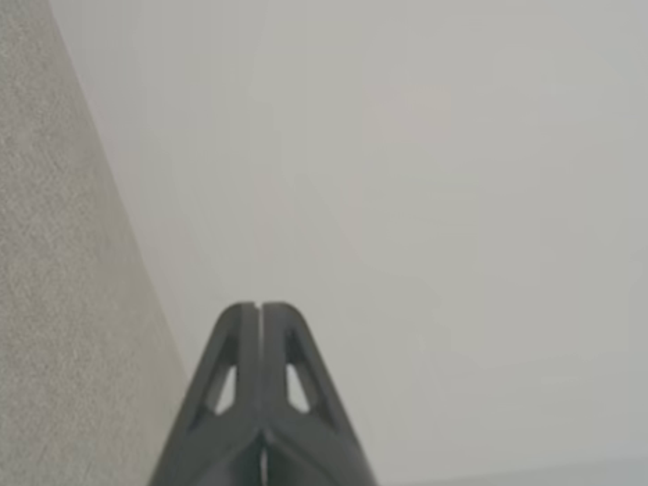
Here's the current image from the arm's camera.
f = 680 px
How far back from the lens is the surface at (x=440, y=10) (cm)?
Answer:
Approximately 54.5cm
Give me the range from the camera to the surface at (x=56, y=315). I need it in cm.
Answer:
Approximately 30.4cm
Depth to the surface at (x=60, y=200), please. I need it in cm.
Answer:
Approximately 33.0cm
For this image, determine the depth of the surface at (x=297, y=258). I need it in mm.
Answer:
Approximately 697mm
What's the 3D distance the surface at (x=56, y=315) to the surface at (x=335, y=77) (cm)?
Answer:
Approximately 36.0cm
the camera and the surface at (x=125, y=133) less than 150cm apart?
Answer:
Yep
